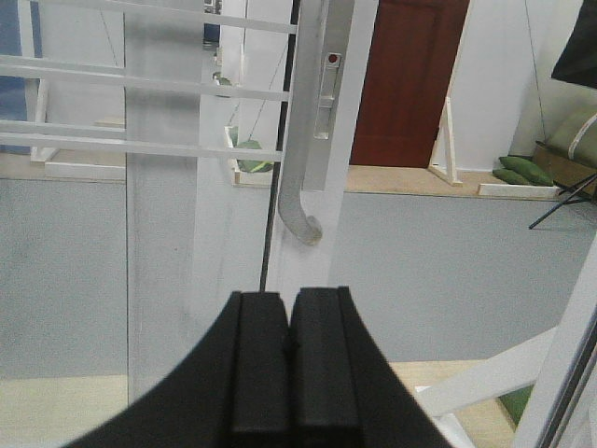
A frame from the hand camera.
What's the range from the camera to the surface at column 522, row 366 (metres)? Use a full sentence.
Looking through the camera, the surface at column 522, row 366 is about 0.92 metres away.
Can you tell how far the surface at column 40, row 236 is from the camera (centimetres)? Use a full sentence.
The surface at column 40, row 236 is at a depth of 52 centimetres.
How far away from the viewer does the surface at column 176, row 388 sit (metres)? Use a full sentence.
The z-distance from the camera to the surface at column 176, row 388 is 0.08 metres.
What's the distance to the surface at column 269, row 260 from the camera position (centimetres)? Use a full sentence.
In camera coordinates, the surface at column 269, row 260 has a depth of 54 centimetres.
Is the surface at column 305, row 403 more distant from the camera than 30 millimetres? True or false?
true
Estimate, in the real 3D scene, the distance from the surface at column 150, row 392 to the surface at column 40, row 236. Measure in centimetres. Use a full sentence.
The estimated distance from the surface at column 40, row 236 to the surface at column 150, row 392 is 51 centimetres.
